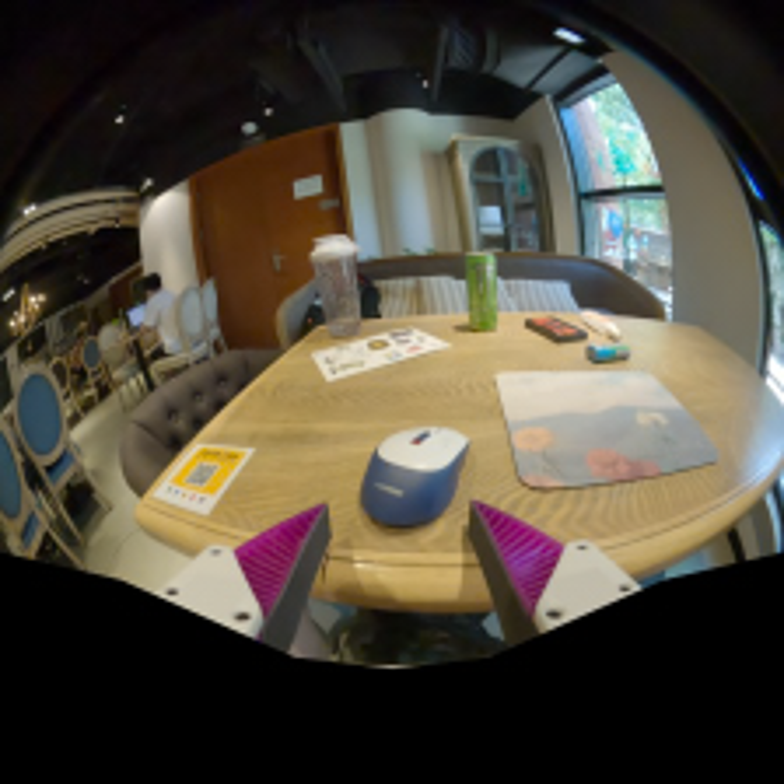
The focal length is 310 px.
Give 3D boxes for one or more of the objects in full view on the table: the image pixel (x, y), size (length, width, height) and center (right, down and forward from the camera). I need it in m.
1. blue and white computer mouse: [414, 474], [0.093, 0.060, 0.035], [0.021, 0.064, 0.227] m

